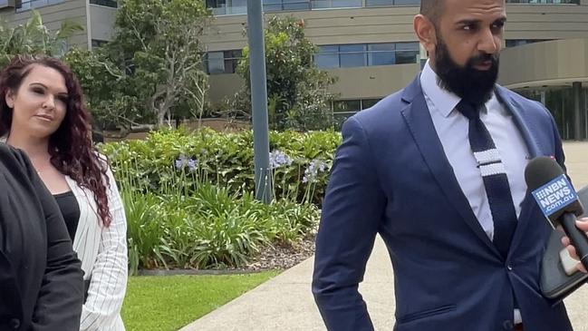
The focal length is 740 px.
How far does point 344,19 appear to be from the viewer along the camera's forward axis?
159ft

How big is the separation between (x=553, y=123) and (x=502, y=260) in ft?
1.77

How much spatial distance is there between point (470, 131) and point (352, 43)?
156ft

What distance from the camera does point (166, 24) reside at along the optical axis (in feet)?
128

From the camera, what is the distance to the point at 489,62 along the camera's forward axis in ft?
6.73

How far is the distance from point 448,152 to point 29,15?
51461mm

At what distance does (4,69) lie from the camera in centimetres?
340

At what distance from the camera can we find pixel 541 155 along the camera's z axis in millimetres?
2053

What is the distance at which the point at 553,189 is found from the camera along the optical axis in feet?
5.69

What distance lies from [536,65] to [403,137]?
43.9 meters

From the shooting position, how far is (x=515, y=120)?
2.14 m

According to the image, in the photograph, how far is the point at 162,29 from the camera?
3906 centimetres

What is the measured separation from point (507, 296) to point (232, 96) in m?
45.5

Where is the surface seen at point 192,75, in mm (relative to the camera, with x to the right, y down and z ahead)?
(-5563, -4917, 40562)

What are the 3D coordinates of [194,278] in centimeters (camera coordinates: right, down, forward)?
(-110, 124, 813)

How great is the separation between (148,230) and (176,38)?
104 ft

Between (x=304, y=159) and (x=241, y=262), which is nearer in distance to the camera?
(x=241, y=262)

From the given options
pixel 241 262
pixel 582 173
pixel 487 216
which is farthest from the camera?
pixel 582 173

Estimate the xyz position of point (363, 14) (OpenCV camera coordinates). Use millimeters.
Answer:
(4581, -9877, 48594)

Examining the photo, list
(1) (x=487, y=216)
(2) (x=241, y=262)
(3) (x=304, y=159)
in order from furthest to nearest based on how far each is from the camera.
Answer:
1. (3) (x=304, y=159)
2. (2) (x=241, y=262)
3. (1) (x=487, y=216)

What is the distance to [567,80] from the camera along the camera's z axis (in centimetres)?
4306

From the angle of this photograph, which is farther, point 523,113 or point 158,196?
point 158,196

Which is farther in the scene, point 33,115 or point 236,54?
point 236,54
